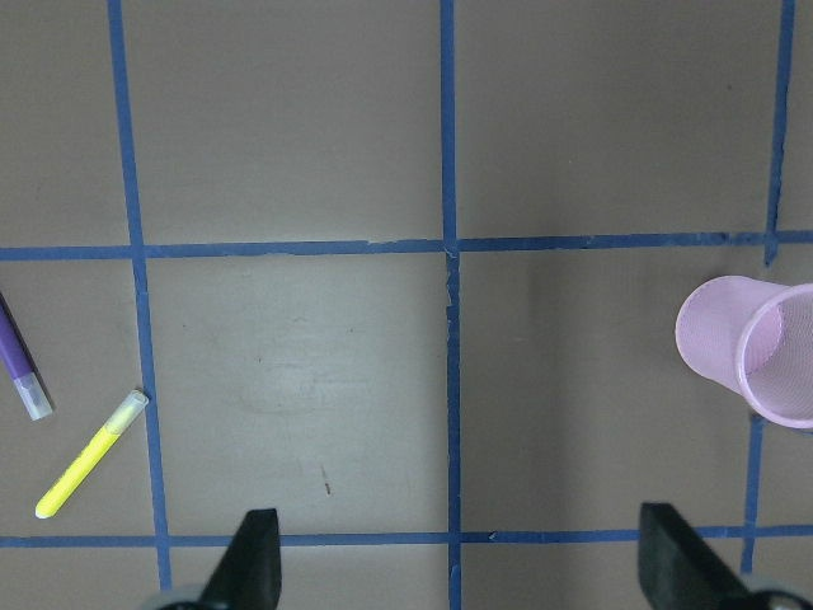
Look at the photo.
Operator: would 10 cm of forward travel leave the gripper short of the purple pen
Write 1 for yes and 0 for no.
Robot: 1
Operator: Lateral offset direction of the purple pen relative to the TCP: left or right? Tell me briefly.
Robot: Should be left.
